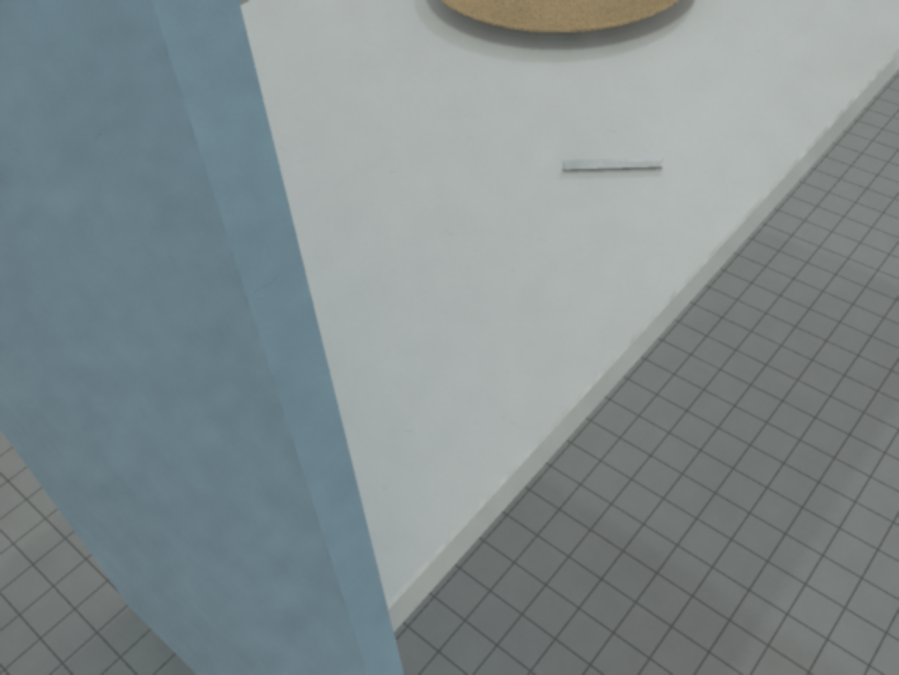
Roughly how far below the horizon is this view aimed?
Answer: About 47°
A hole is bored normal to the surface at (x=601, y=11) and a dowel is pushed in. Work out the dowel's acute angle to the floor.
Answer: About 90°
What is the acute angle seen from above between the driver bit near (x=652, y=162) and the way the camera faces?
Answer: About 85°
